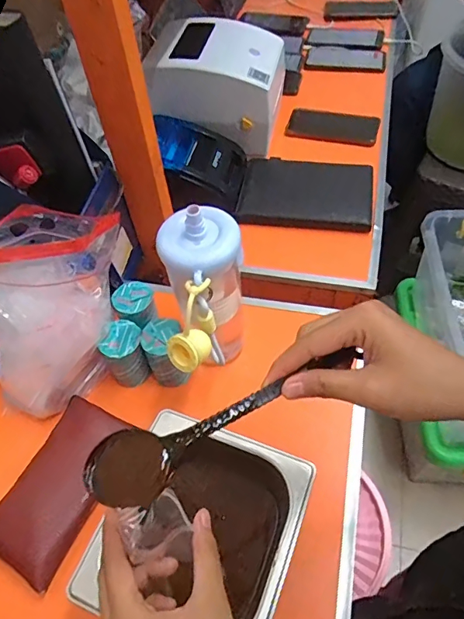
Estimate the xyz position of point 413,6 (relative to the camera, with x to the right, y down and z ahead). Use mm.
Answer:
(837, -1400, 2134)

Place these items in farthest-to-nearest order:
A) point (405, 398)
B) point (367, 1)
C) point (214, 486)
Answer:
1. point (367, 1)
2. point (214, 486)
3. point (405, 398)

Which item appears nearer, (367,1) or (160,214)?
(160,214)

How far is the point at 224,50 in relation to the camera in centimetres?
76.4

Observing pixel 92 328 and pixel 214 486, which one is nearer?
pixel 92 328

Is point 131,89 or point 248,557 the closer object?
point 131,89

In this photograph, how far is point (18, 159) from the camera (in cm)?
48.6

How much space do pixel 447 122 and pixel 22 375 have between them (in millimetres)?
1193

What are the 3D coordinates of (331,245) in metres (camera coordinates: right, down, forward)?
(0.157, -0.101, 0.727)

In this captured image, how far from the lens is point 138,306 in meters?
0.562

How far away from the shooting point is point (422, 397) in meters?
0.262

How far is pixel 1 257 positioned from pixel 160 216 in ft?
0.787

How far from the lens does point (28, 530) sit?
472 millimetres

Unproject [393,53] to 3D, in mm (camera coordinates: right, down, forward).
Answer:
(365, -577, 1043)

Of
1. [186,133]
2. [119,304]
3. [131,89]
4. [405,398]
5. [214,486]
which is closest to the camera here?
[405,398]

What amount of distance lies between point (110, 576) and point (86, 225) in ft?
1.173

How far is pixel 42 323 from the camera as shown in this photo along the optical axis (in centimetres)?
50.4

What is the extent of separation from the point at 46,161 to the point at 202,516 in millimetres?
433

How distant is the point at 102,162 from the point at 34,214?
5.17 inches

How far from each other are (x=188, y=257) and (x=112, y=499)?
23.9 cm

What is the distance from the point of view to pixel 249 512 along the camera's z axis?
63.3 centimetres

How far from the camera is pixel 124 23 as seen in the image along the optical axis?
44.5cm

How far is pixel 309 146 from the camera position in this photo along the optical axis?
85.1 cm
